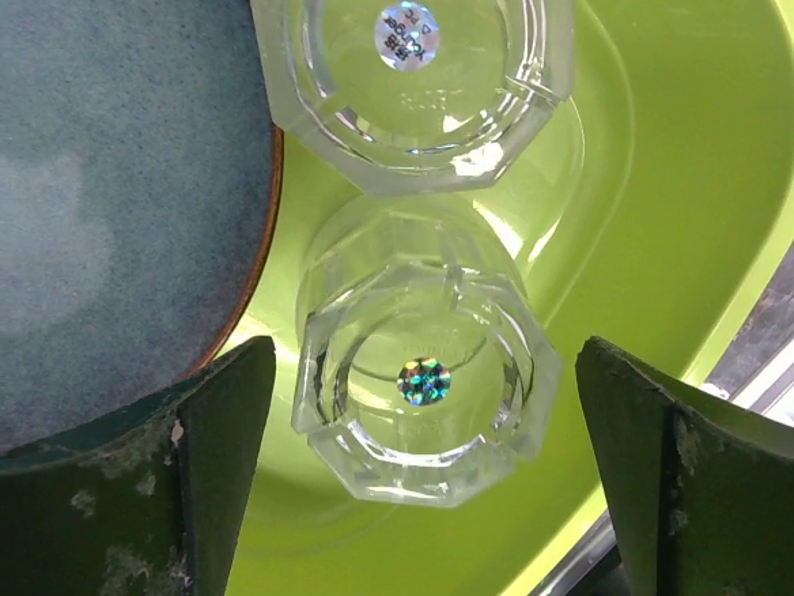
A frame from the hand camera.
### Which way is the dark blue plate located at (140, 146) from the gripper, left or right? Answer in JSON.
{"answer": "left"}

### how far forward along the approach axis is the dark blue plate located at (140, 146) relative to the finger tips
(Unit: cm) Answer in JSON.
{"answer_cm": 5.3}

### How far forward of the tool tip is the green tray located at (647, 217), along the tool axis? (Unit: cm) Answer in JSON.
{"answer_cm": 5.4}

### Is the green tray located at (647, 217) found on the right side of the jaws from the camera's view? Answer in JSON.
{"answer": true}

